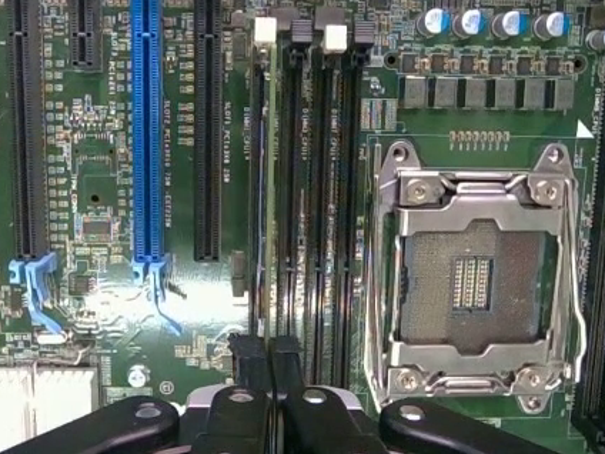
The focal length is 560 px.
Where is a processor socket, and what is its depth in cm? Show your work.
Pixel: (470, 277)
Edges: (473, 394), (479, 170)
Size in the image = √((479 - 473)² + (394 - 170)²) = 224 px
Physical size ≈ 8.3 cm
Distance = focal length · physical size / size in the image = 560 · 8.3 / 224 = 20.8 cm
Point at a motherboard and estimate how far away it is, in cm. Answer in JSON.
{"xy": [140, 114], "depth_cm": 18.8}
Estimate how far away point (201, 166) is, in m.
0.195
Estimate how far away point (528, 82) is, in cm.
19.3
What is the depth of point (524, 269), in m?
0.203
